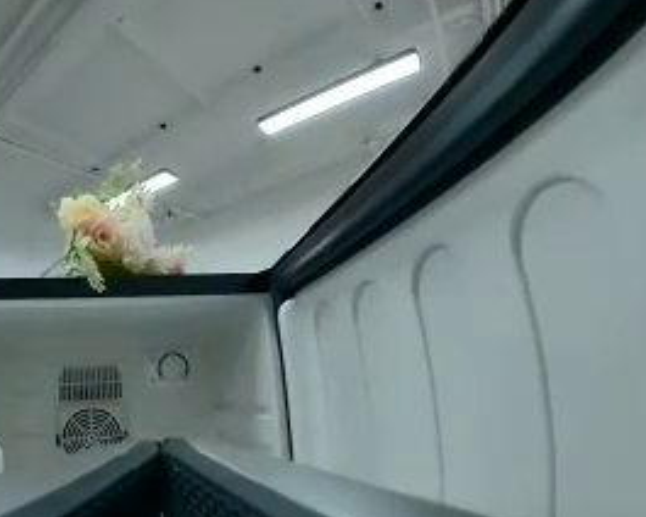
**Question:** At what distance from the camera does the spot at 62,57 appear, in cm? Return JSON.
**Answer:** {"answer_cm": 211.9}

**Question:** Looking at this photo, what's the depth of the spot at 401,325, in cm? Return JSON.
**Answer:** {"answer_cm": 19.9}

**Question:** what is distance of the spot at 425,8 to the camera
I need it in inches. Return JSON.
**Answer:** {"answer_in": 111.8}

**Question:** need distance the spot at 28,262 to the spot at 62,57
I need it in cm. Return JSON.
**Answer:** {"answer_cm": 272.4}

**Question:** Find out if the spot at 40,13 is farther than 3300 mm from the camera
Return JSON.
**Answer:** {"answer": false}

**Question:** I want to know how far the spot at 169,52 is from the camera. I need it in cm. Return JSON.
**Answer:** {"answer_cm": 252.1}

